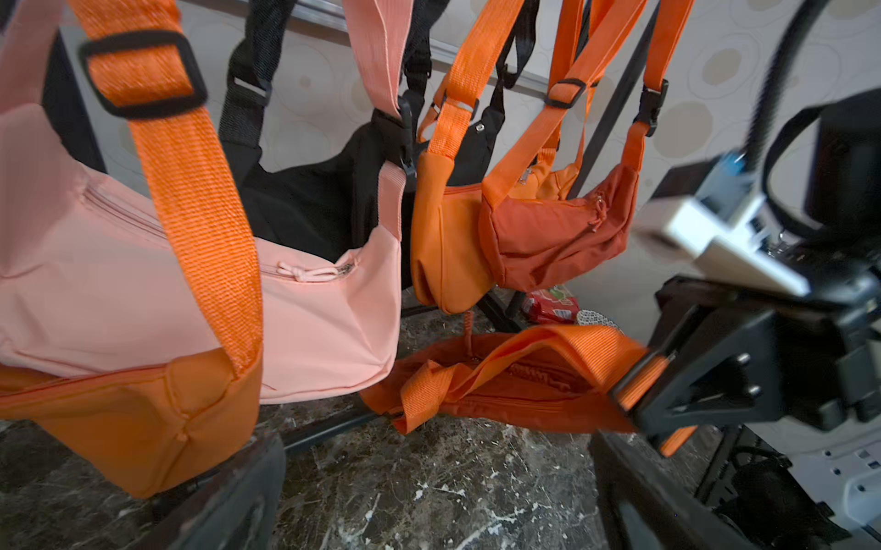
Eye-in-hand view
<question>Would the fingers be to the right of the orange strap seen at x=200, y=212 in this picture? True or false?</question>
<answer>true</answer>
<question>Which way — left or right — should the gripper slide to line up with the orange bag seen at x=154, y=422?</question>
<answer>left</answer>
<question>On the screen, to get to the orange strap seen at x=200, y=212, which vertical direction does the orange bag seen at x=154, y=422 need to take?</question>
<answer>up</answer>
